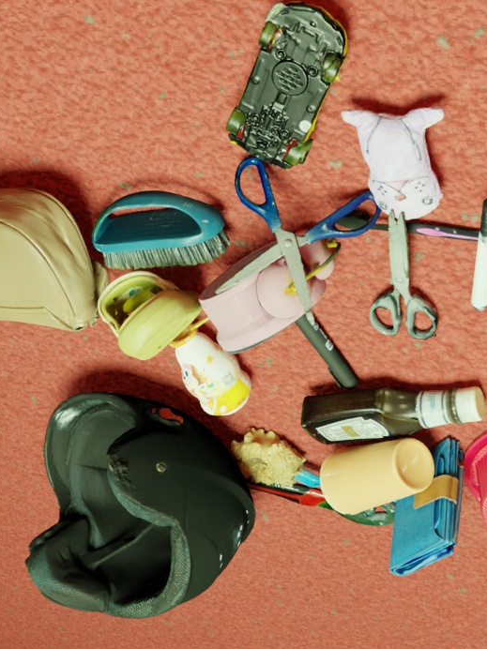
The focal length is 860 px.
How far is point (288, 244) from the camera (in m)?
0.738
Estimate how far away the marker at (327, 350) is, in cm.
90.2
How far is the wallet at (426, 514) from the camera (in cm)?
95.2
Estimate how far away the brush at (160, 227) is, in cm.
82.7
